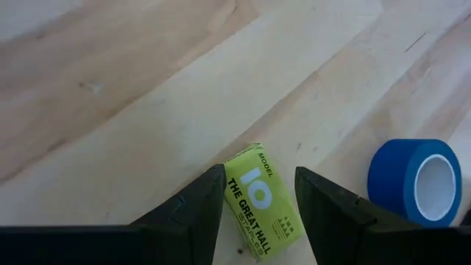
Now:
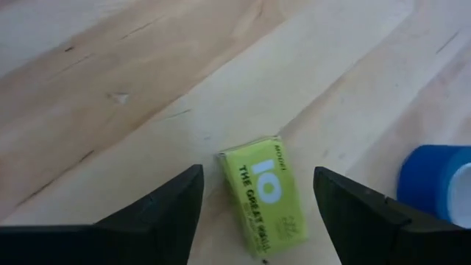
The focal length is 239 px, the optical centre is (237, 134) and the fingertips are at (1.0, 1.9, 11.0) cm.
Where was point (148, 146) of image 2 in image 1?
[122, 137]
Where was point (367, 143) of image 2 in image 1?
[339, 137]
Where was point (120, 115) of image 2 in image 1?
[92, 104]
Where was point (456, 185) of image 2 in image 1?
[421, 176]
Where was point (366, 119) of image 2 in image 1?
[337, 114]
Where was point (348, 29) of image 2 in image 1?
[320, 27]
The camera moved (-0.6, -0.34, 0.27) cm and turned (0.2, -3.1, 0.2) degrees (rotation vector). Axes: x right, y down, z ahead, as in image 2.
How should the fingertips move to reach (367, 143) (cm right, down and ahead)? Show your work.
Match in image 1: (339, 137)
Lens distortion: small
Corrected for the turn = (339, 137) rotated by (-0.2, 3.1, -0.2) degrees = (355, 138)
Shift in x = 355 - 367 = -12 px
Pixels from centre = 355 - 237 = 118 px
Depth = (focal length * move right - pixels from centre * move ahead) / shift = (239 * (-0.6) - 118 * 0.27) / (-12) = (-143.4 - 31.86) / (-12) = -175.26 / (-12) = 14.6 cm
Right of the camera = (x - centre x) * depth / focal length = (367 - 237) * 14.6 / 239 = 7.9 cm
Down from the camera = (y - centre y) * depth / focal length = (143 - 134) * 14.6 / 239 = 0.5 cm
Offset = (right, down, depth) - fingertips = (7.9, 0.5, 14.6) - (1.0, 1.9, 11.0) = (6.9, -1.4, 3.6) cm
Would the fingertips close on that exact spot? no
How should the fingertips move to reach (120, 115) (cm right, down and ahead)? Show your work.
Match in image 1: (92, 104)
Lens distortion: small
Corrected for the turn = (92, 104) rotated by (-0.2, 3.1, -0.2) degrees = (109, 106)
Shift in x = 109 - 120 = -11 px
Pixels from centre = 109 - 237 = -128 px
Depth = (focal length * move right - pixels from centre * move ahead) / shift = (239 * (-0.6) - (-128) * 0.27) / (-11) = (-143.4 - (-34.56)) / (-11) = -108.84 / (-11) = 9.9 cm
Right of the camera = (x - centre x) * depth / focal length = (120 - 237) * 9.9 / 239 = -4.8 cm
Down from the camera = (y - centre y) * depth / focal length = (115 - 134) * 9.9 / 239 = -0.8 cm
Offset = (right, down, depth) - fingertips = (-4.8, -0.8, 9.9) - (1.0, 1.9, 11.0) = (-5.8, -2.7, -1.1) cm
Would the fingertips close on that exact spot? no
